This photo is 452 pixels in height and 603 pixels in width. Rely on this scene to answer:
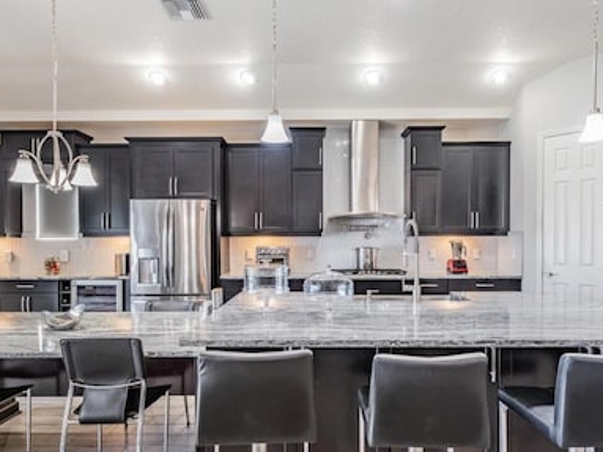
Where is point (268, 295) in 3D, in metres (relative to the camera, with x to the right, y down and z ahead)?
(-0.23, 0.49, 3.66)

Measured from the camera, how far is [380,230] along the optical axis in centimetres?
643

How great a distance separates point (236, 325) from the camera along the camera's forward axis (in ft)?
7.83

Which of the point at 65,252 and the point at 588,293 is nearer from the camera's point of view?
the point at 588,293

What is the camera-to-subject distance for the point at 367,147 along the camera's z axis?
20.4 feet

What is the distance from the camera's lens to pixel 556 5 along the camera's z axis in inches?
166

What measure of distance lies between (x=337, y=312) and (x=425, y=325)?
1.81ft

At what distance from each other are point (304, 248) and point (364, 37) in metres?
2.58

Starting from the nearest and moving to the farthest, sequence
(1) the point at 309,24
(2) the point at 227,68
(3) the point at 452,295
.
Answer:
(3) the point at 452,295 → (1) the point at 309,24 → (2) the point at 227,68

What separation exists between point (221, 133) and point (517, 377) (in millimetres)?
5079

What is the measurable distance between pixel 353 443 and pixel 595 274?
11.7ft

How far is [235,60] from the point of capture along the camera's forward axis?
544 cm

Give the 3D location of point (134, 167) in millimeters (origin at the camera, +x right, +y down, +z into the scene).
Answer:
(-1926, -663, 6169)

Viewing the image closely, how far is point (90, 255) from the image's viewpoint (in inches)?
258

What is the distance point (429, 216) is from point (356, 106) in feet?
5.07

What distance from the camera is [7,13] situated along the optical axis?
176 inches

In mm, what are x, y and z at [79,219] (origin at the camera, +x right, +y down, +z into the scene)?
(-2628, -64, 6296)

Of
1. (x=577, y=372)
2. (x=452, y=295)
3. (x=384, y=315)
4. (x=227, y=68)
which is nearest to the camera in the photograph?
(x=577, y=372)

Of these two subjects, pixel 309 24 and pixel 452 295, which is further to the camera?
pixel 309 24

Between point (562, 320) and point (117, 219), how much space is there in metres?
5.18

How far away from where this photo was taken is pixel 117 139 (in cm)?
681

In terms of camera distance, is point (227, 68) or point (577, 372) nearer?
point (577, 372)

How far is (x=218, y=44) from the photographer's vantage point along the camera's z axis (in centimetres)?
504
